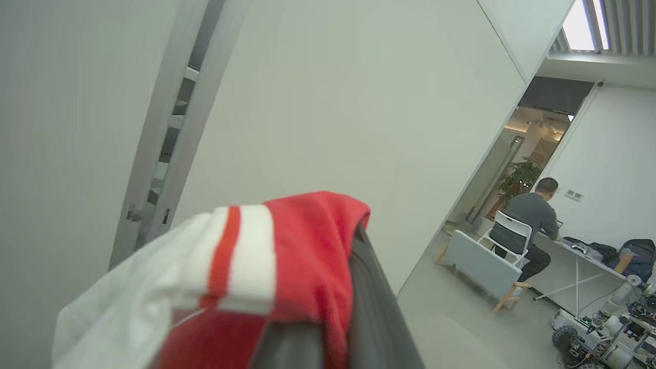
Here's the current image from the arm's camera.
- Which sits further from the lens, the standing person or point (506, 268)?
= not in view
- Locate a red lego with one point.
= red lego not visible
- How far into the scene is point (599, 113), counting from the camera? Report lengths in m. Roughly is fine. Just the number.
= 2.8
